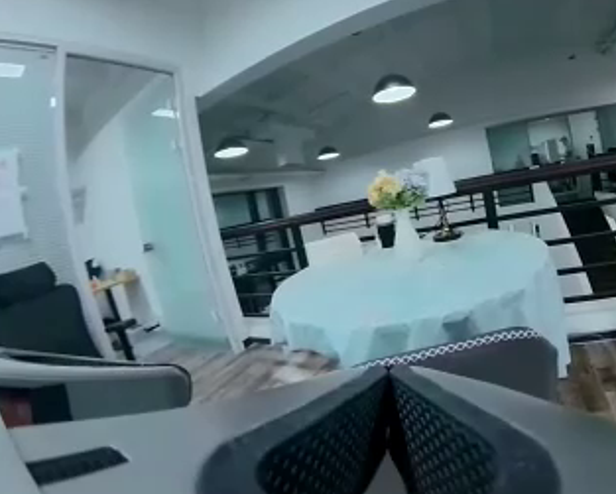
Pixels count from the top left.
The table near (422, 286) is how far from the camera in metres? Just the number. 0.7
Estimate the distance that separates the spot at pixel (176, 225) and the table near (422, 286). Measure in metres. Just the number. 2.3
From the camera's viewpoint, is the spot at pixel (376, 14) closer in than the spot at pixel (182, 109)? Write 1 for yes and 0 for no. 1
